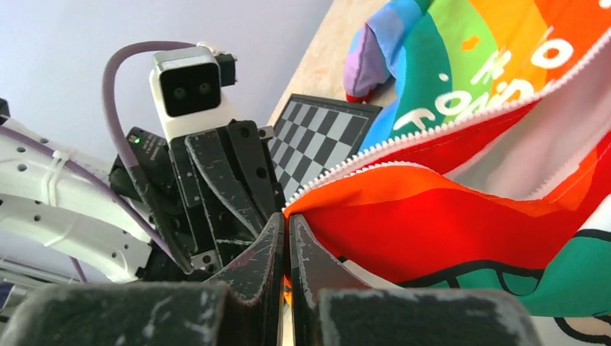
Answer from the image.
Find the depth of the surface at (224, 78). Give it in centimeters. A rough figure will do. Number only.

25

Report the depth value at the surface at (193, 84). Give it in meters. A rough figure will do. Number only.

0.24

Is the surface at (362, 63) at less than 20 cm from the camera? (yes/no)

No

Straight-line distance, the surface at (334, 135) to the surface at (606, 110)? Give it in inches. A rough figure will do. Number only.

11

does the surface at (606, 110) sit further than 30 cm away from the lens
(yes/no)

No

